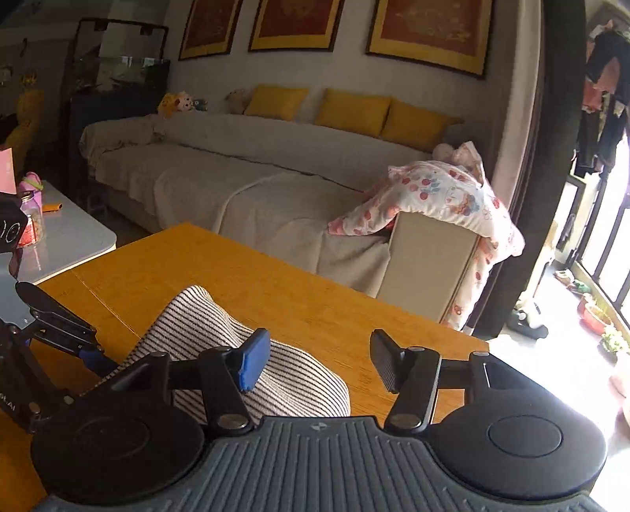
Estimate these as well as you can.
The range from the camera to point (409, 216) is 763 millimeters.
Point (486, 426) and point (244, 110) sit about 2158 millimeters from each other.
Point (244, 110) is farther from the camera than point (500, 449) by 1762 millimeters.
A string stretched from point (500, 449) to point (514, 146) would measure 1132 millimeters.
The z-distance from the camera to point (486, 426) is 48 millimeters.
